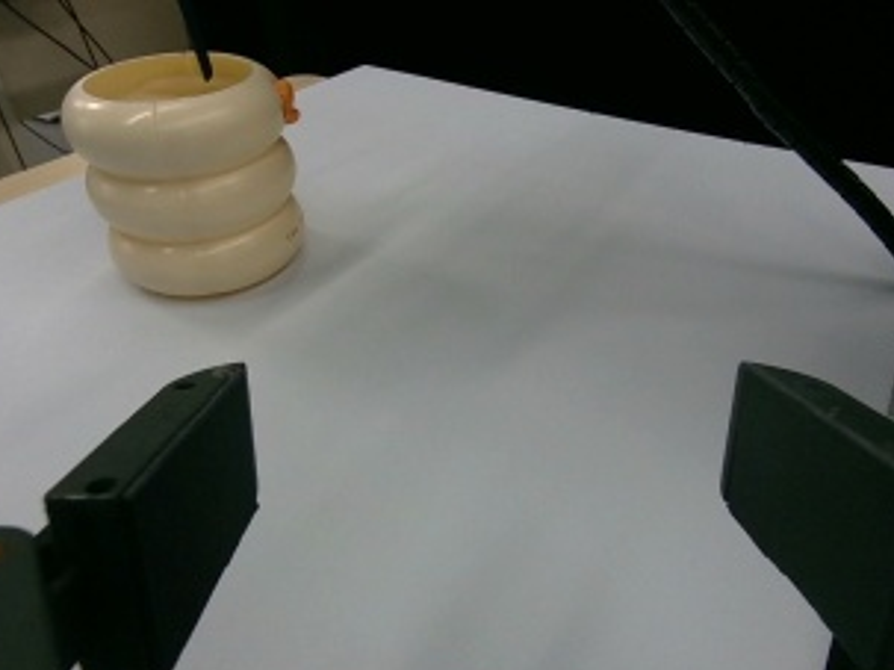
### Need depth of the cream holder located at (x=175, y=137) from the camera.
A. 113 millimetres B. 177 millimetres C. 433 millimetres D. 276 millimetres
D

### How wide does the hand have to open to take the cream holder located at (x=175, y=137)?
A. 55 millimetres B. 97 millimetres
B

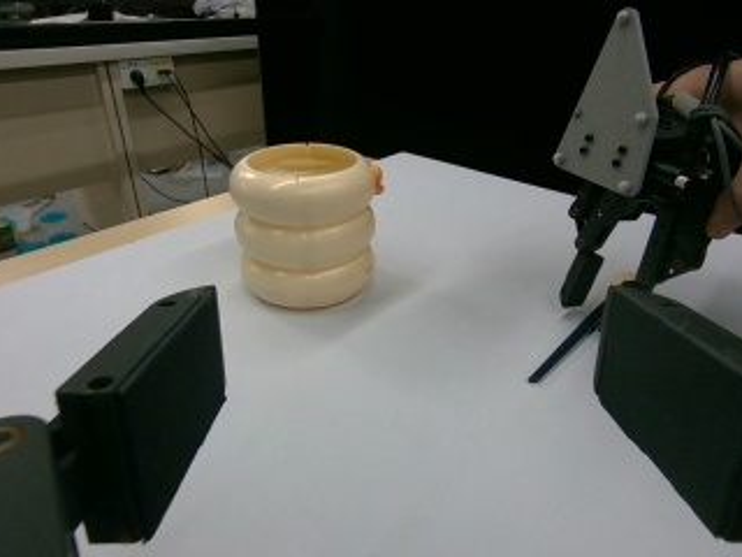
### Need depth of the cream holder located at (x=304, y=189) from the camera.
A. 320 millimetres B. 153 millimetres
A

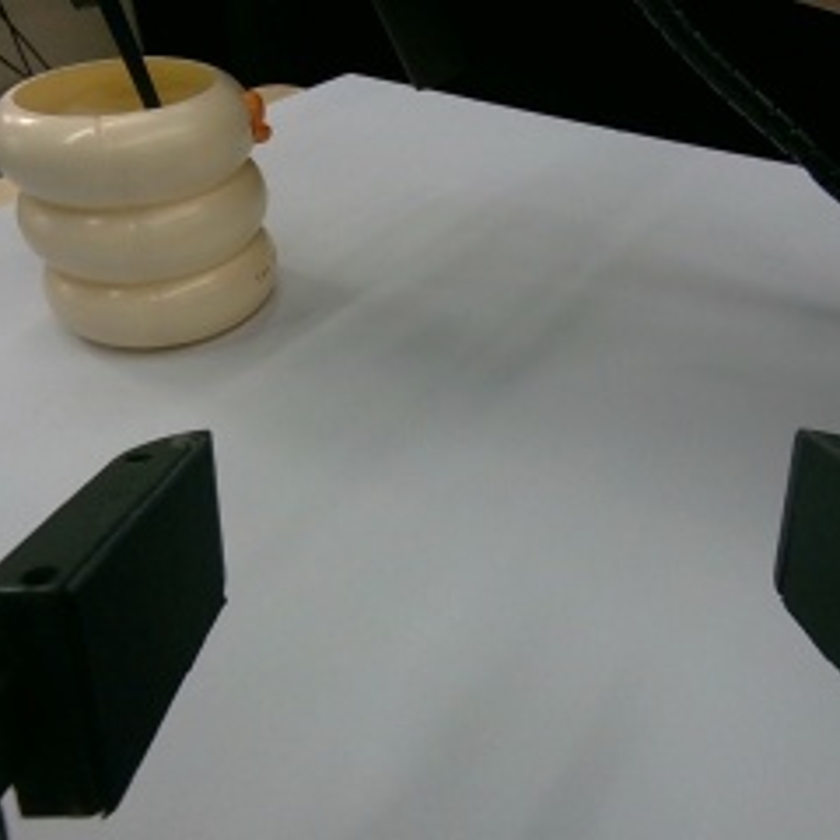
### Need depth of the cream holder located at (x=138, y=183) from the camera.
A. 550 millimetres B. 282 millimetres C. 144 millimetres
B

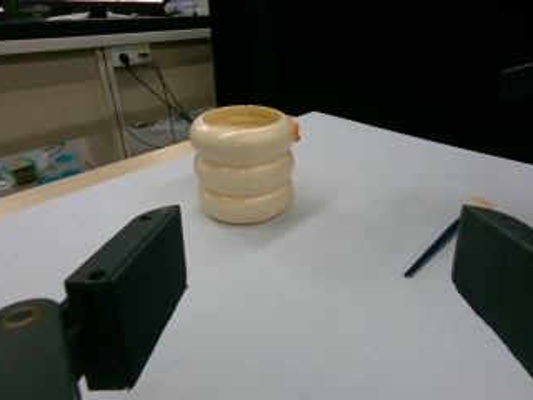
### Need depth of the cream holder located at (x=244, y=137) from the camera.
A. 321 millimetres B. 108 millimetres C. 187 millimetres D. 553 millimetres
A

